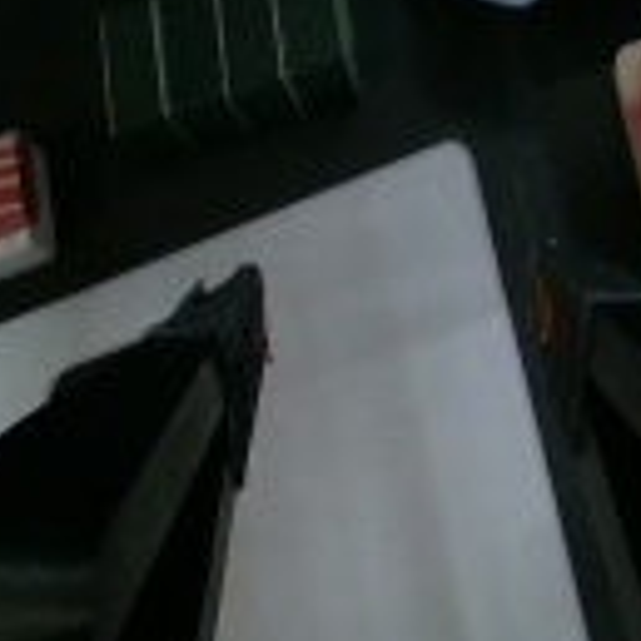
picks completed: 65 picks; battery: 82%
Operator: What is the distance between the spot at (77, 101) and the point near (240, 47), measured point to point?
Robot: 0.101 m
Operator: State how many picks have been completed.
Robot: 65 picks
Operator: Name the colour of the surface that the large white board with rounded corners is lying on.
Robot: black
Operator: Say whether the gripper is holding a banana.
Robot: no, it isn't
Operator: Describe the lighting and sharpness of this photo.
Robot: The photo is dimly lit and rather blurry.
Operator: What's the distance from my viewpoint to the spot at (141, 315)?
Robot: 0.308 m
